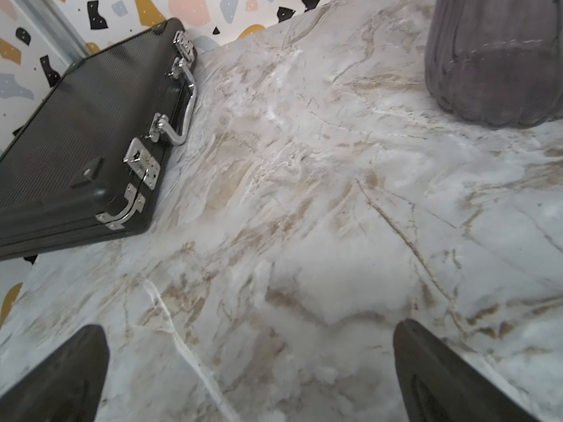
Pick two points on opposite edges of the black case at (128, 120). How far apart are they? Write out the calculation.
True size ~ 29.9 cm
Edges: (25, 255), (190, 41)
Apparent size = sqrt((190 - 25)**2 + (255 - 41)**2) = 270 px
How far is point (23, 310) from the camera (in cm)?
27.0
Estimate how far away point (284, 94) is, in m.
0.320
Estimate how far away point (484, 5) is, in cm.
16.5
